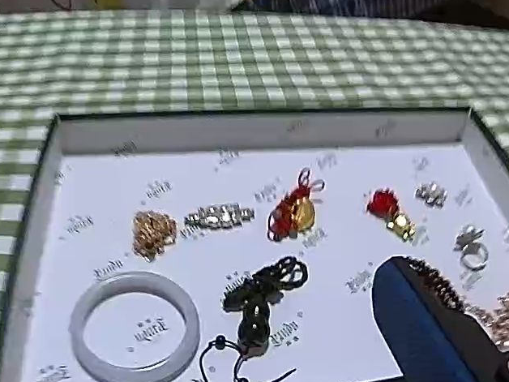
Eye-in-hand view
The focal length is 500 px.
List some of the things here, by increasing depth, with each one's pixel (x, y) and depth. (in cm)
1. silver ring: [475, 256], 28.2 cm
2. gold brooch: [153, 232], 29.9 cm
3. red gold pendant: [294, 215], 30.8 cm
4. red gold pendant: [384, 204], 31.2 cm

